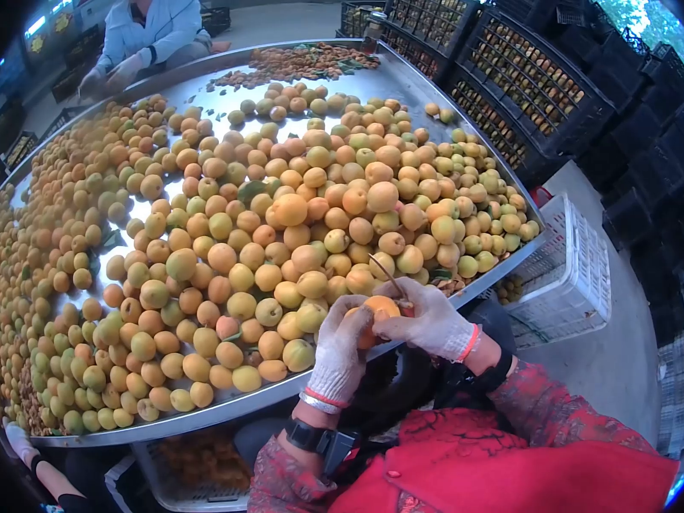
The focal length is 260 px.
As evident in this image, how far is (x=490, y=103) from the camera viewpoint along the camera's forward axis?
659 millimetres

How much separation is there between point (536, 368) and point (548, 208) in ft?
2.166

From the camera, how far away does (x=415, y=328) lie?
27.8 centimetres

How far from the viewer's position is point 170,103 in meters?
0.621

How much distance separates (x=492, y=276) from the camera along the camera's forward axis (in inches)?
18.70

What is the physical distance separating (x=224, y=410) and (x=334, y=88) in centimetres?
88.9

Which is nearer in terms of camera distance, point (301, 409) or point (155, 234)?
point (301, 409)

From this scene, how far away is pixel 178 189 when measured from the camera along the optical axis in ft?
1.714

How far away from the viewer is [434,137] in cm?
70.4

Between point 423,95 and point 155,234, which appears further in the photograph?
point 423,95

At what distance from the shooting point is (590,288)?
45.7 centimetres

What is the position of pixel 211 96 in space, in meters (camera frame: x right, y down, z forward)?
(-0.403, -0.481, 0.621)

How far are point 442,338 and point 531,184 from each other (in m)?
0.834

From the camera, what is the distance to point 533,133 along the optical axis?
1.855 feet

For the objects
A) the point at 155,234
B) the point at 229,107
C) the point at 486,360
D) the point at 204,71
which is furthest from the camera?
the point at 204,71

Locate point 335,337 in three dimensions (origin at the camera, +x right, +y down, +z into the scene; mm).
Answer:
(-7, 94, 293)

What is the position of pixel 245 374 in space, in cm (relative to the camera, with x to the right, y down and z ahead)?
(-14.8, 18.0, 35.3)

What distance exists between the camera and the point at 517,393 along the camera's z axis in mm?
245

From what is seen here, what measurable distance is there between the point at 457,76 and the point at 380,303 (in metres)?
0.886

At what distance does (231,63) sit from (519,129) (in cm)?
101.8

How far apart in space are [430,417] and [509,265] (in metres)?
0.362

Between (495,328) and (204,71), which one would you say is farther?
(204,71)

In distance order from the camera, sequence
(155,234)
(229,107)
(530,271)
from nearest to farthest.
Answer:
(155,234)
(229,107)
(530,271)
